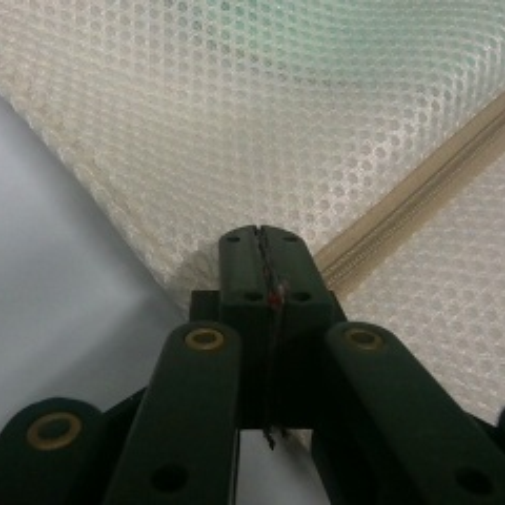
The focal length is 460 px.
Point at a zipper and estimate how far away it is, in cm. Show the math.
Location: (463, 148)
Opposite edges: (473, 119), (501, 151)
Size in the image = √((501 − 473)² + (151 − 119)²) = 43 px
True size ≈ 1.3 cm
Distance from the camera = focal length × true size / size in the image = 460 × 1.3 / 43 = 13.9 cm
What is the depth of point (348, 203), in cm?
11.0
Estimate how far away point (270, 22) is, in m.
0.144
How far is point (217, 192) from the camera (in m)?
0.107
